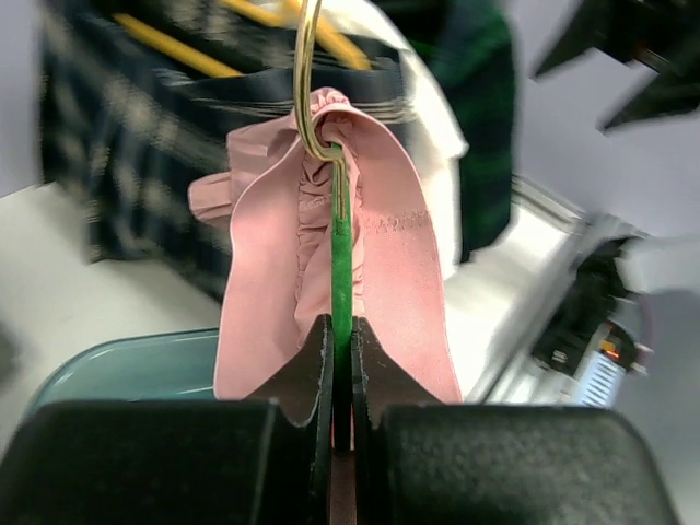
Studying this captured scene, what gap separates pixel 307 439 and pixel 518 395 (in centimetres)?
57.7

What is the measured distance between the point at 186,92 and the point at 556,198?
2.329ft

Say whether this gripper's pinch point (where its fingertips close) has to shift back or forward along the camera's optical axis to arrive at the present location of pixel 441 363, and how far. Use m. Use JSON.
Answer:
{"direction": "forward", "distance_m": 0.058}

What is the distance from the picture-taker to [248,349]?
0.21m

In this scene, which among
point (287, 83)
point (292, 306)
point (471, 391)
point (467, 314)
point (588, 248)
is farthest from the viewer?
point (588, 248)

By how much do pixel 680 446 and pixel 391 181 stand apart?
59.0 centimetres

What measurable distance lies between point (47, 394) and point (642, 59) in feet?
2.00

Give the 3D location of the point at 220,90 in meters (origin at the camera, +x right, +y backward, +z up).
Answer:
(-0.109, -0.351, 0.146)

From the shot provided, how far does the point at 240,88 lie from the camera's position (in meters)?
0.34

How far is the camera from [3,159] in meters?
0.64

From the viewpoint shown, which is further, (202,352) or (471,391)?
(471,391)

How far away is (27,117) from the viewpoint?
0.63 meters

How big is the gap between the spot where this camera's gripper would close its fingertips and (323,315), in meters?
0.02

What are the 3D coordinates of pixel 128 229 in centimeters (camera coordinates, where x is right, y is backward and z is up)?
(-26.1, -49.5, 4.4)

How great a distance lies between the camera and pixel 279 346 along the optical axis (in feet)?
0.71

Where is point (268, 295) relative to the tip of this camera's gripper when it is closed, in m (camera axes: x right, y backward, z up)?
(-0.042, -0.075, 0.004)

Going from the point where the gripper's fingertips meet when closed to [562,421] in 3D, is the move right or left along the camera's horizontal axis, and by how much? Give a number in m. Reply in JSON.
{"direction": "right", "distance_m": 0.019}

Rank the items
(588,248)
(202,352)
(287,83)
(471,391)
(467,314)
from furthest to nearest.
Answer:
(588,248), (467,314), (471,391), (202,352), (287,83)

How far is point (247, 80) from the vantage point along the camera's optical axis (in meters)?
0.34

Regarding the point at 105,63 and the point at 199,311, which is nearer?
the point at 105,63

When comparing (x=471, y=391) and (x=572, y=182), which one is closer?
(x=471, y=391)

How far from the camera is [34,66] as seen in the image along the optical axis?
595 mm

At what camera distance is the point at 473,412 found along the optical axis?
3.4 centimetres

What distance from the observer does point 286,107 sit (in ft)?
1.15

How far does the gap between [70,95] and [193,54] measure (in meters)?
0.16

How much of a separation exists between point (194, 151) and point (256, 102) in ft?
0.33

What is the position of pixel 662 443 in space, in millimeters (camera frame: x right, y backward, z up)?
(402, -546, -229)
